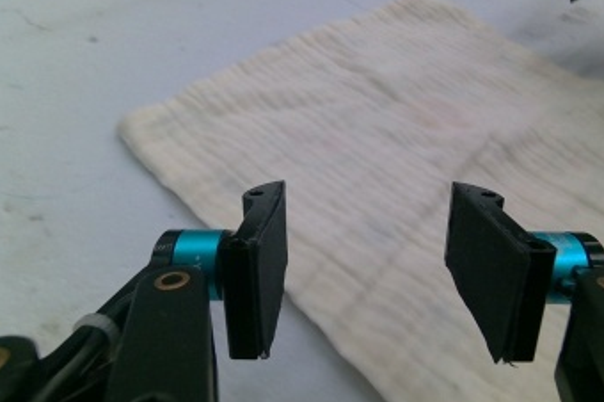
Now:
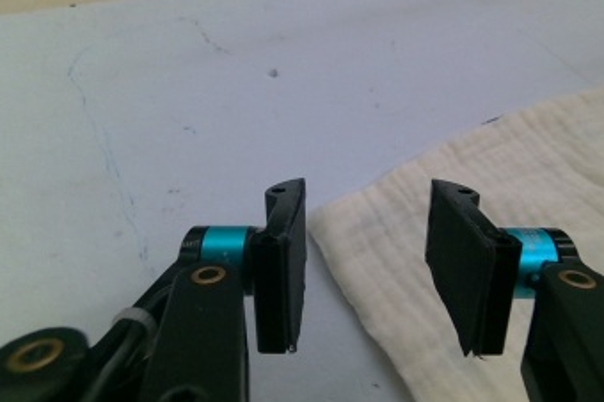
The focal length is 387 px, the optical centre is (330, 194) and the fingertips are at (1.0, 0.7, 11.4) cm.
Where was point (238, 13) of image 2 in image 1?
[59, 0]
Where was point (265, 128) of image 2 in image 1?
[88, 79]
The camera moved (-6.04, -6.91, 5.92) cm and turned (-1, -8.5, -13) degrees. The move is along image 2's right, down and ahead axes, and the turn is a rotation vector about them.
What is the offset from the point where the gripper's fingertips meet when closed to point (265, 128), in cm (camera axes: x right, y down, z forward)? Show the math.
Match in image 1: (88, 79)
Lens distortion: small
Without the rotation = (88, 79) rotated by (1, 8.5, 13) degrees = (190, 38)
Shift in y = 38 − 128 = -90 px
Pixels from centre = 38 − 194 = -156 px
Depth = (focal length × move down − pixels from centre × move ahead) / shift = (387 × (-6.91) − (-156) × 5.92) / (-90) = (-2674.17 − (-923.52)) / (-90) = -1750.65 / (-90) = 19.5 cm
Right of the camera = (x − centre x) × depth / focal length = (265 − 330) × 19.5 / 387 = -3.3 cm
Down from the camera = (y − centre y) × depth / focal length = (128 − 194) × 19.5 / 387 = -3.3 cm
From the fingertips = (right, down, depth) − fingertips = (-3.3, -3.3, 19.5) − (1.0, 0.7, 11.4) = (-4.3, -4.0, 8.1) cm
Would closing now pinch that exact spot? no
